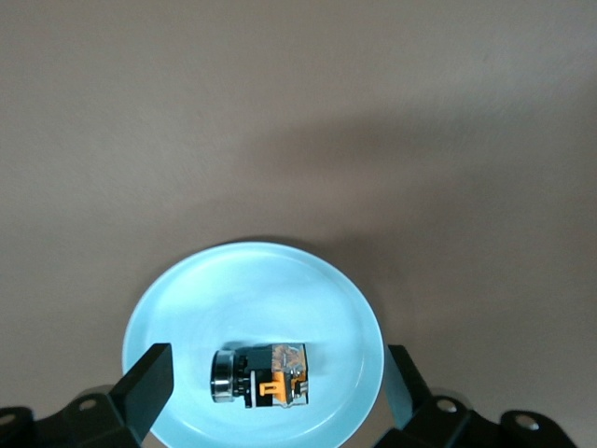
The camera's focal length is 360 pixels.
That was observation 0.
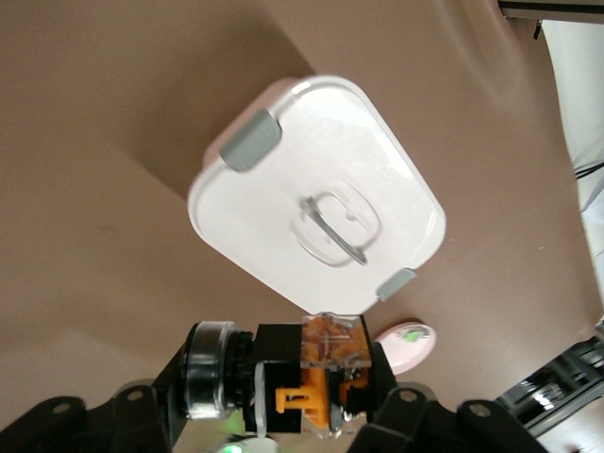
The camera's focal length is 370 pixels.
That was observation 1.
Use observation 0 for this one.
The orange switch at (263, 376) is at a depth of 24 cm.
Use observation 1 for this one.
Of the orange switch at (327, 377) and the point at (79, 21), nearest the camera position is the orange switch at (327, 377).
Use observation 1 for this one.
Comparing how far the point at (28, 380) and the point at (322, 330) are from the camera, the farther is the point at (28, 380).
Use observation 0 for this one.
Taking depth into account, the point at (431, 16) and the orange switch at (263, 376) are 26 cm apart.
